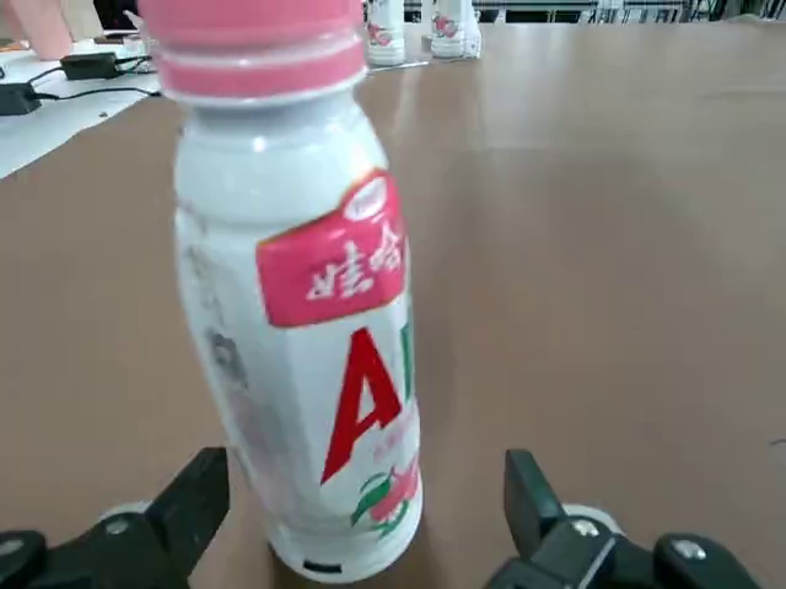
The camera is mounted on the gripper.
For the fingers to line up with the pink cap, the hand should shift 18 mm left.
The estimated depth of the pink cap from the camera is 76 mm.
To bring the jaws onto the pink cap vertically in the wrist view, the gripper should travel 101 mm up.
